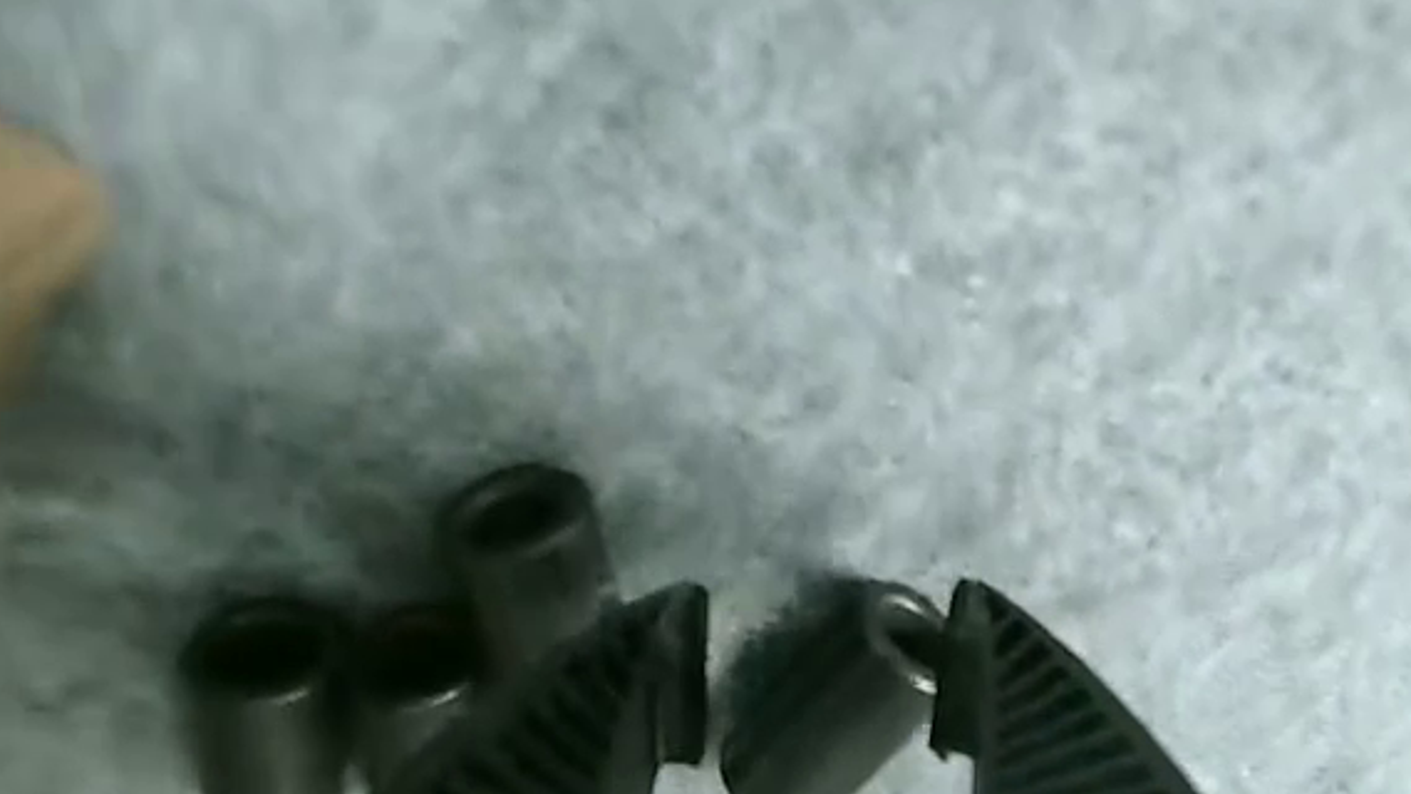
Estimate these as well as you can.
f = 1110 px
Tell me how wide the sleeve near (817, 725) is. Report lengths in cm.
Approx. 2.4 cm

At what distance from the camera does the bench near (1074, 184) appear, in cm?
Approx. 11.7 cm

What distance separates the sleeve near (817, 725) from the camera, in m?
Approx. 0.150 m

